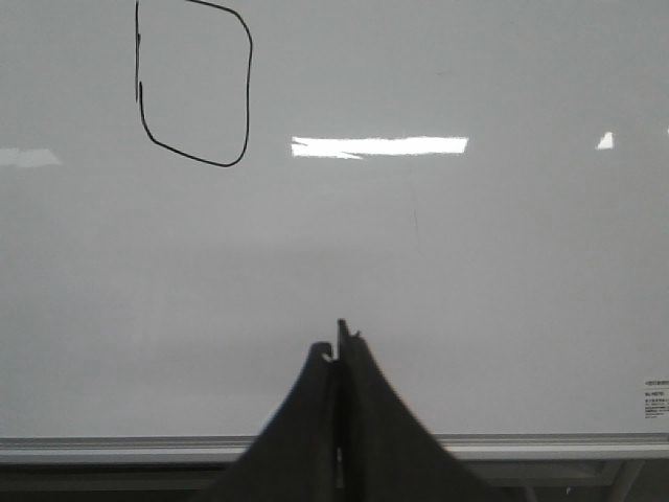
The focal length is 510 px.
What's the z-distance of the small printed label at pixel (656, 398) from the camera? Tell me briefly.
About 37.9 centimetres from the camera.
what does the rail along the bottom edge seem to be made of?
it looks like metal.
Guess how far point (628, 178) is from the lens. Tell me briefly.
It's 35.2 centimetres away.
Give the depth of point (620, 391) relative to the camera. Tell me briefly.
About 37.5 centimetres.
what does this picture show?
a whiteboard with a partly visible black loop drawn on it, seen from behind what looks like a dark gripper.
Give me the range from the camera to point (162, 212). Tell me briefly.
Close to 35.2 centimetres.
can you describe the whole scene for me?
a big white glossy board fills most of the view, with a black line drawn in a rounded loop near the top left and bright light reflecting off the surface. a small printed label sits near the lower right, and a rail runs along the bottom edge. a dark, blurry pointed shape, likely the gripper, sticks up from the bottom middle.
